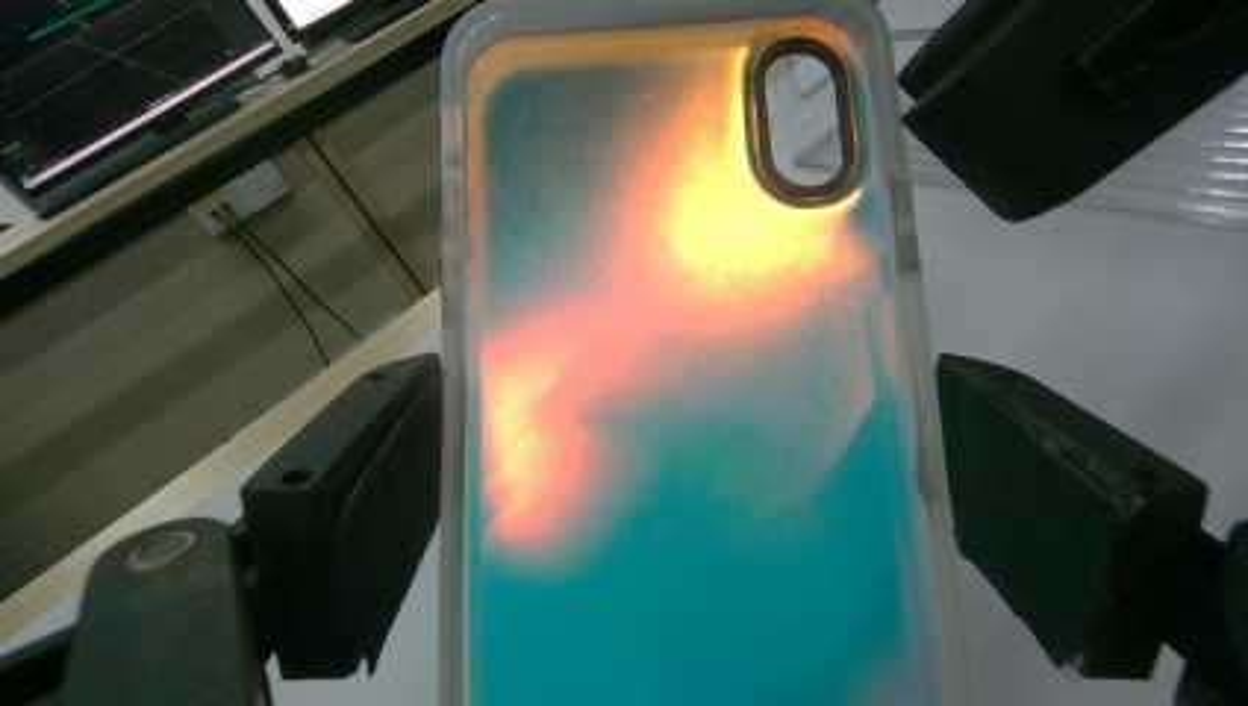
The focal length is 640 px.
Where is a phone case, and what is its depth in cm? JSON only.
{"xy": [687, 554], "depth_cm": 8.6}
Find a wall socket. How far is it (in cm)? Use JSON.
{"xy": [257, 186], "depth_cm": 122.2}
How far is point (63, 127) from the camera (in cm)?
132.7
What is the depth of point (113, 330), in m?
1.155
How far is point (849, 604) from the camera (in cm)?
8.4
